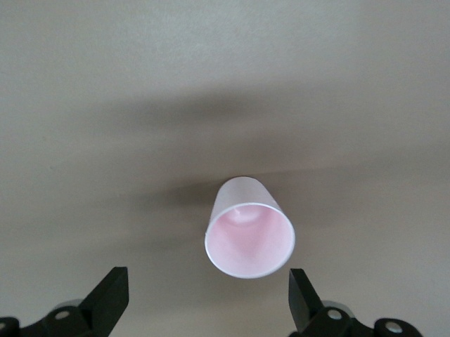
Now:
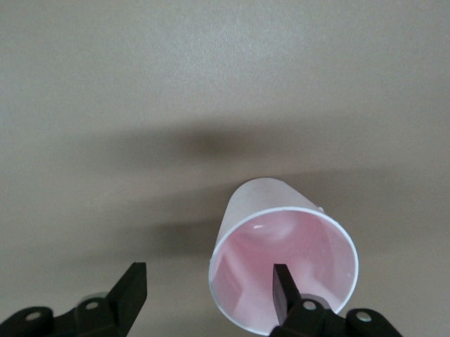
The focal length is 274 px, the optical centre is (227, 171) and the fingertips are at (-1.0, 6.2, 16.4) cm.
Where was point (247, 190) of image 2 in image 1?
[232, 186]
